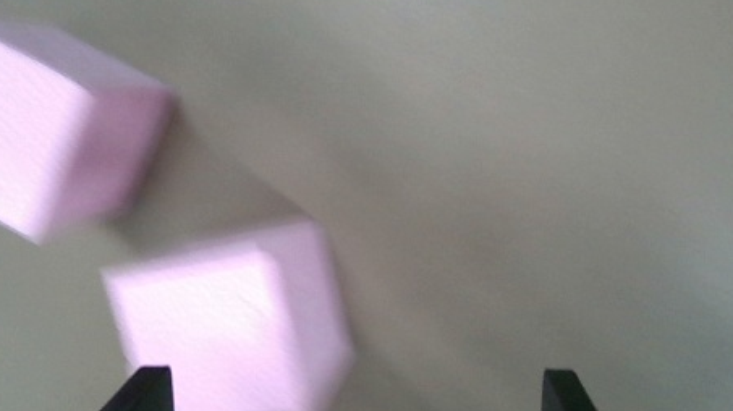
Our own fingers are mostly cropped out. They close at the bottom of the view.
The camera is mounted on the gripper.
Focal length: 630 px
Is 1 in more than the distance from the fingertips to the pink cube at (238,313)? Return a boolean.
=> False
